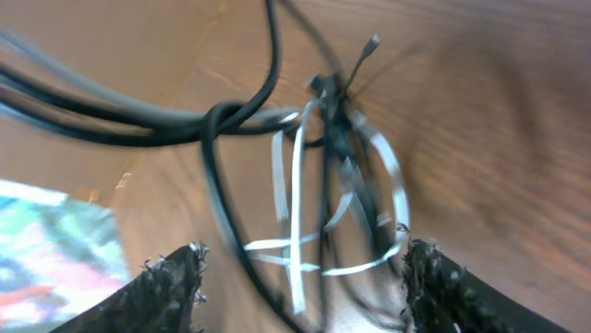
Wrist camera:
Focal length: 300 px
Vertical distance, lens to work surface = 30.1cm
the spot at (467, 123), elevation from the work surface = 0.0cm
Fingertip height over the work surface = 22.3cm
